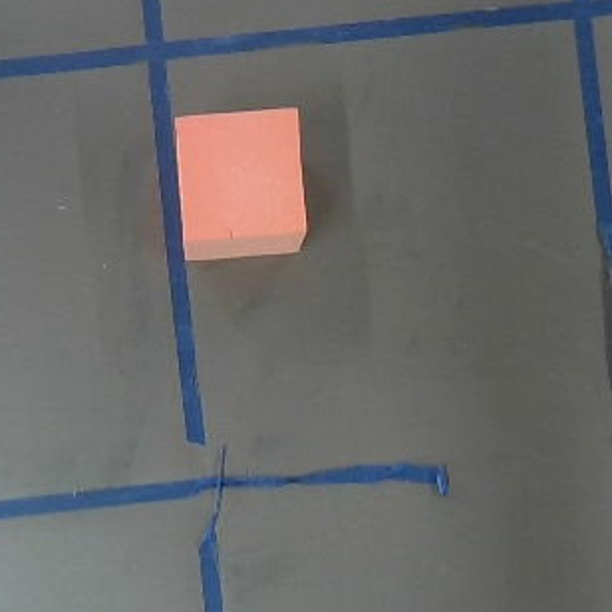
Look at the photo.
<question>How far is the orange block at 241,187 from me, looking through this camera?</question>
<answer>Roughly 44.8 centimetres from the viewpoint.</answer>
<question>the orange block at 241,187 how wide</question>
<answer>5.9 centimetres, roughly.</answer>
